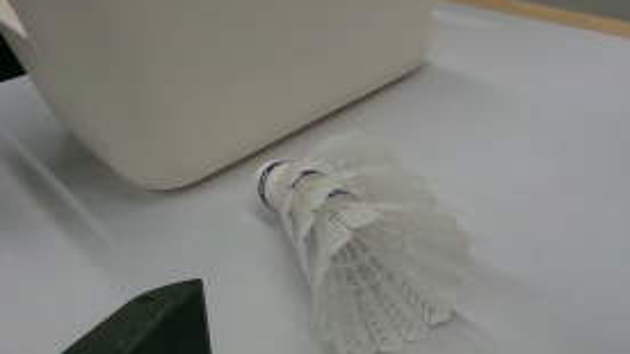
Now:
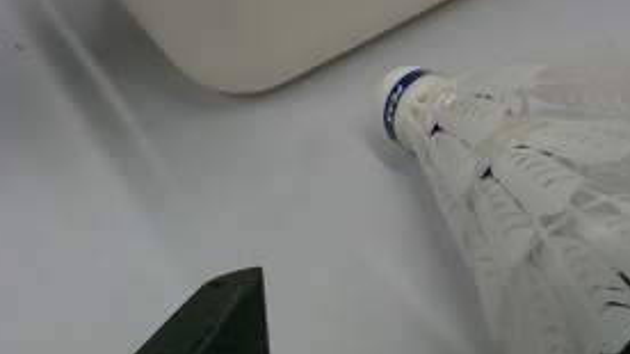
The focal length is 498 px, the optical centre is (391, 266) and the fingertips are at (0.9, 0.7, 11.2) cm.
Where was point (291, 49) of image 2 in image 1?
[200, 158]
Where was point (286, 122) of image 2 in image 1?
[198, 205]
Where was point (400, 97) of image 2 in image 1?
[267, 177]
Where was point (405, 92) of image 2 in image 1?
[269, 174]
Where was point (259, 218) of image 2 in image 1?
[178, 262]
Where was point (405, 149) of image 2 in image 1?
[273, 210]
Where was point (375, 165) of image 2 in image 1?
[258, 225]
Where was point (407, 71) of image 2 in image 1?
[271, 163]
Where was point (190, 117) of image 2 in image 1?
[129, 208]
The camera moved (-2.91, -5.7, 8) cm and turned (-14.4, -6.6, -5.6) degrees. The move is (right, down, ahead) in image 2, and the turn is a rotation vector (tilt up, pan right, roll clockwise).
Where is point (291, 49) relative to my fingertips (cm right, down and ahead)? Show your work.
Same point in image 1: (200, 158)
Lens distortion: small
Corrected for the turn = (200, 158) rotated by (14.4, 6.6, 5.6) degrees = (267, 6)
Shift in y = 6 − 49 = -43 px
Pixels from centre = 6 − 266 = -260 px
Depth = (focal length × move down − pixels from centre × move ahead) ÷ shift = (498 × (-5.7) − (-260) × 8) ÷ (-43) = (-2838.6 − (-2080)) ÷ (-43) = -758.6 ÷ (-43) = 17.6 cm
Right of the camera = (x − centre x) × depth ÷ focal length = (291 − 391) × 17.6 ÷ 498 = -3.5 cm
Down from the camera = (y − centre y) × depth ÷ focal length = (49 − 266) × 17.6 ÷ 498 = -7.7 cm
Offset = (right, down, depth) − fingertips = (-3.5, -7.7, 17.6) − (0.9, 0.7, 11.2) = (-4.4, -8.4, 6.4) cm
Between the fingers? no
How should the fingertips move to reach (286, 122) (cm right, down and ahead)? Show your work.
Same point in image 1: (198, 205)
Lens distortion: small
Corrected for the turn = (198, 205) rotated by (14.4, 6.6, 5.6) degrees = (264, 59)
Shift in y = 59 − 122 = -63 px
Pixels from centre = 59 − 266 = -207 px
Depth = (focal length × move down − pixels from centre × move ahead) ÷ shift = (498 × (-5.7) − (-207) × 8) ÷ (-63) = (-2838.6 − (-1656)) ÷ (-63) = -1182.6 ÷ (-63) = 18.8 cm
Right of the camera = (x − centre x) × depth ÷ focal length = (286 − 391) × 18.8 ÷ 498 = -4.0 cm
Down from the camera = (y − centre y) × depth ÷ focal length = (122 − 266) × 18.8 ÷ 498 = -5.4 cm
Offset = (right, down, depth) − fingertips = (-4.0, -5.4, 18.8) − (0.9, 0.7, 11.2) = (-4.9, -6.1, 7.6) cm
Between the fingers? no
